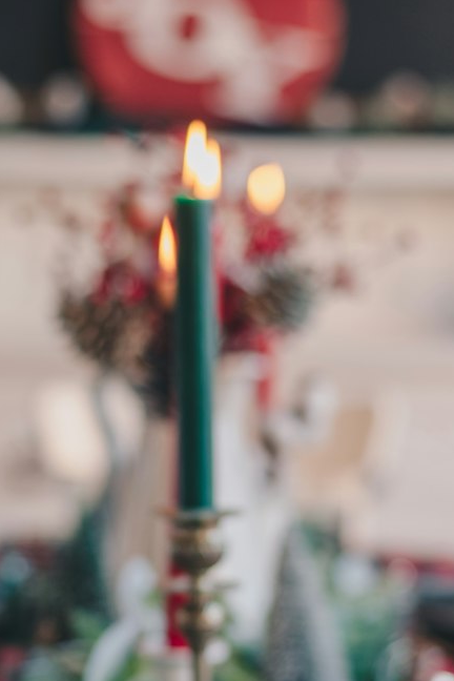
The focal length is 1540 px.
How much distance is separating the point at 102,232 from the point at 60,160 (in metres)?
2.40

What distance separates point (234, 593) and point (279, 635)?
16cm

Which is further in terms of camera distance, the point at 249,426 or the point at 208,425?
the point at 249,426

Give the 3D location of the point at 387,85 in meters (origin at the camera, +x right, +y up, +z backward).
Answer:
(0.41, 0.64, -4.00)

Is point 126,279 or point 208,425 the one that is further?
point 126,279

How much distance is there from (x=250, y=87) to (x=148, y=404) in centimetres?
270

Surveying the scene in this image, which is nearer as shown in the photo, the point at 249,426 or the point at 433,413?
the point at 249,426

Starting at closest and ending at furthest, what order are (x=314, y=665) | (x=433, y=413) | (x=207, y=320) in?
(x=207, y=320) < (x=314, y=665) < (x=433, y=413)

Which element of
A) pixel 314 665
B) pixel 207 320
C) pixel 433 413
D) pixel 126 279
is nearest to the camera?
pixel 207 320

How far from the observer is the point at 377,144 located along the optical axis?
385 centimetres

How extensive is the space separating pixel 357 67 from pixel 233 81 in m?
0.33

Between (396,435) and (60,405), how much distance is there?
0.66 metres

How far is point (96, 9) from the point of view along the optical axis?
3.97 m

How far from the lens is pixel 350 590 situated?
141 cm

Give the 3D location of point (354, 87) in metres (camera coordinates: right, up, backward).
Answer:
(0.33, 0.65, -4.05)

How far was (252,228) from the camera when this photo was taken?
4.57ft

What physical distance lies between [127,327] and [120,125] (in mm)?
2579

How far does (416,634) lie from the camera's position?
5.35ft

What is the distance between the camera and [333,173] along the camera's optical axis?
3797 mm

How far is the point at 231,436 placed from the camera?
4.57ft

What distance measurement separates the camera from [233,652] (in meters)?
1.25

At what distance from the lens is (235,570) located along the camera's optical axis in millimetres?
1362

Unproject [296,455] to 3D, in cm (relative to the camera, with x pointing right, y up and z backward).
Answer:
(13, -22, -294)
